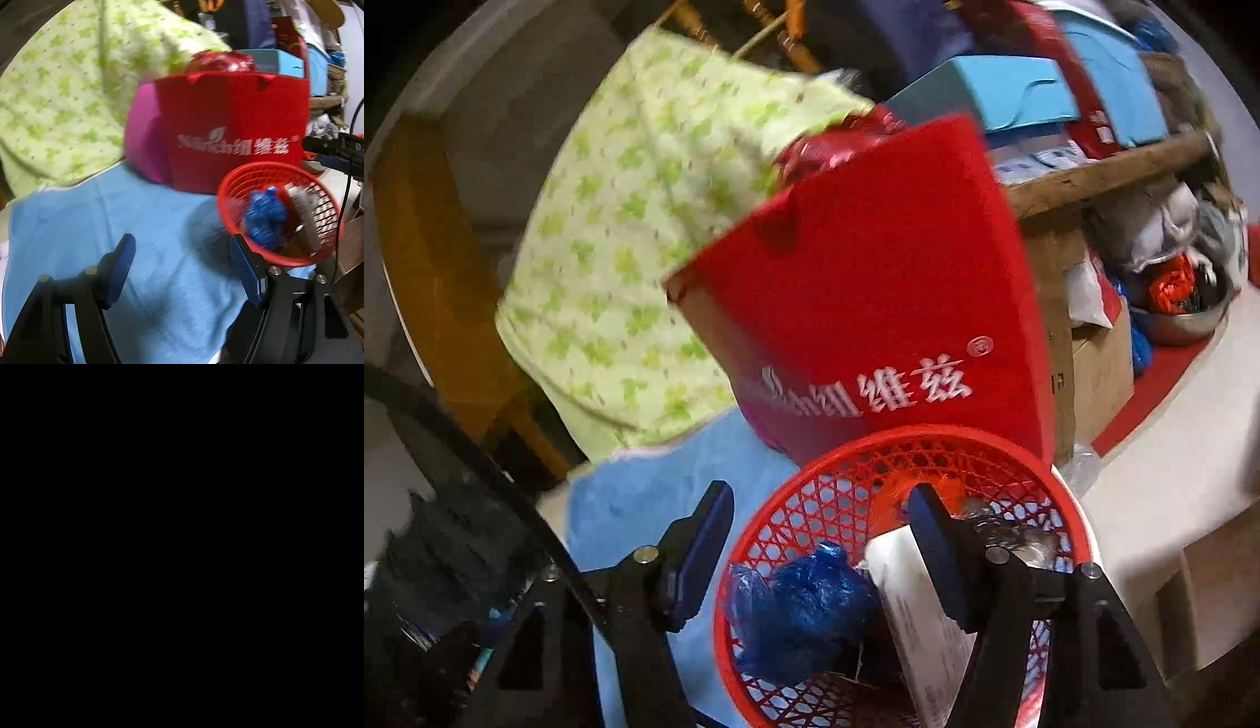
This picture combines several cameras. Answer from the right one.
The depth gap between the blue bag at [806, 604] and the farther basket at [857, 476] is 11.6 cm.
The depth gap between point [915, 110] and the farther point [533, 349] is 57.4 cm.
The depth gap between point [761, 257] and the farther point [603, 248] is 71.8 cm.
The depth gap between point [738, 268] and the farther point [656, 381] is 80.3 cm.
Looking through the camera, point [614, 226] is about 89.5 cm away.
Measured point to point, the basket at [857, 476] and the blue bag at [806, 604] are 13.2 cm apart.
